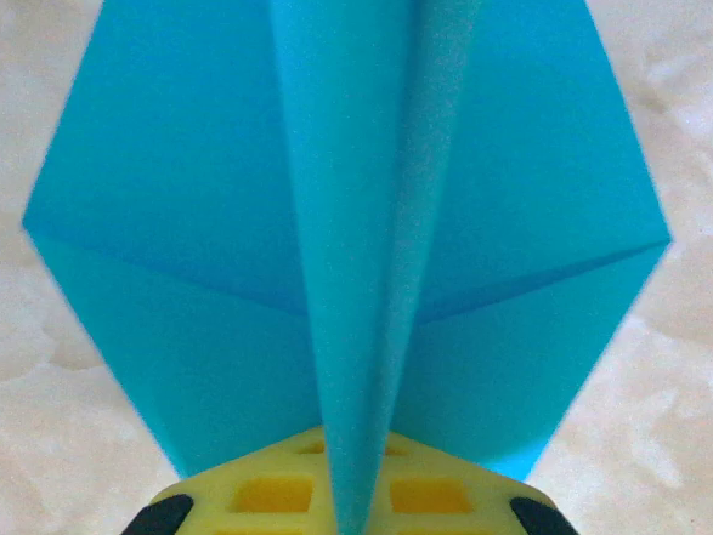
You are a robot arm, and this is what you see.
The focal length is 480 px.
<question>What distance is the point at x=675, y=223 from the camera at?
(A) 2 inches (B) 5 inches (C) 9 inches</question>
<answer>(B)</answer>
<question>Any idea how far the point at x=675, y=223 is from the point at x=640, y=485?
(A) 5 inches (B) 3 inches</question>
<answer>(B)</answer>
<question>Can you see whether the point at x=198, y=119 or the point at x=640, y=485 is farther from the camera?
(A) the point at x=198, y=119 (B) the point at x=640, y=485</question>
<answer>(B)</answer>
